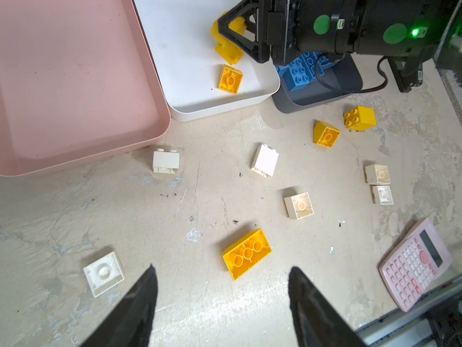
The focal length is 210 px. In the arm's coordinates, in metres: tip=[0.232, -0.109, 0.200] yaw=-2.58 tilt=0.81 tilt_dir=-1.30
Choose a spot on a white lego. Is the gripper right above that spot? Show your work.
White lego: pixel (103, 273)
Where the gripper would land: (178, 245)
Gap right in the picture: about -0.080 m
Gap up in the picture: about -0.023 m
Picture right, in the arm's axes = (cos(yaw), sin(yaw)) = (cos(-2.58), sin(-2.58)) = (-0.846, -0.533)
Picture up, in the arm's axes = (-sin(yaw), cos(yaw)) = (0.533, -0.846)
Move = gap right * picture right + gap up * picture up = -0.080 * (-0.846, -0.533) + (-0.023) * (0.533, -0.846) = (0.055, 0.062) m
New position = tip + move = (0.232, -0.109) + (0.055, 0.062) = (0.287, -0.047) m
Length of the move = sqrt(0.055^2 + 0.062^2) = 0.083 m
Lined up (within 0.02 m)? 0.083 >= 0.02, so no
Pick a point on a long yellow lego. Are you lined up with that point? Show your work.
Long yellow lego: pixel (247, 254)
Where the gripper would land: (178, 245)
Gap right in the picture: about 0.088 m
Gap up in the picture: about -0.012 m
Picture right, in the arm's axes = (cos(yaw), sin(yaw)) = (cos(-2.58), sin(-2.58)) = (-0.846, -0.533)
Picture up, in the arm's axes = (-sin(yaw), cos(yaw)) = (0.533, -0.846)
Move = gap right * picture right + gap up * picture up = 0.088 * (-0.846, -0.533) + (-0.012) * (0.533, -0.846) = (-0.081, -0.037) m
New position = tip + move = (0.232, -0.109) + (-0.081, -0.037) = (0.151, -0.146) m
Length of the move = sqrt((-0.081)^2 + (-0.037)^2) = 0.089 m
Lined up (within 0.02 m)? 0.089 >= 0.02, so no
